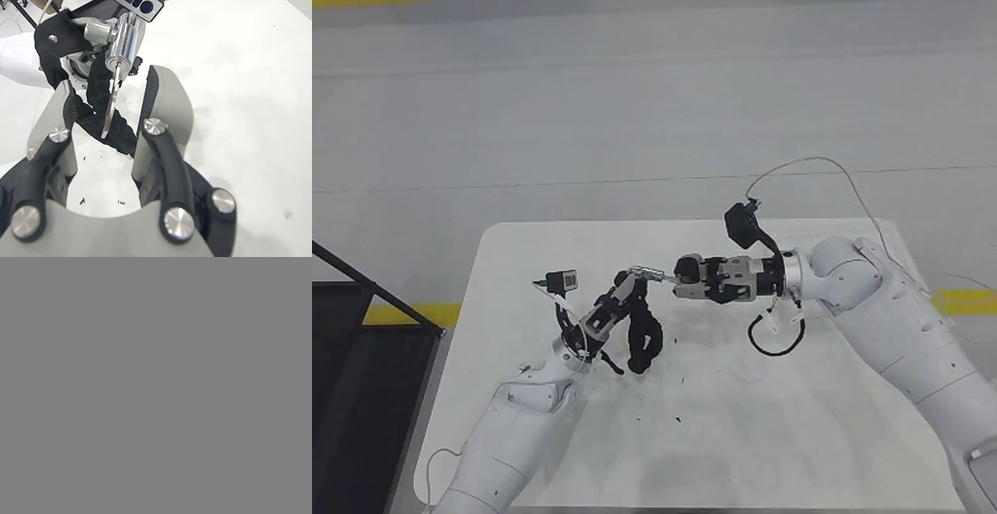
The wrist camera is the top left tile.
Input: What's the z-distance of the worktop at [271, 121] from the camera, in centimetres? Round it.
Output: ~32 cm
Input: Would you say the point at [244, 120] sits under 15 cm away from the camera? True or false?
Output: false
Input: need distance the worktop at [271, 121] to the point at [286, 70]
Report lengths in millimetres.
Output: ~94 mm
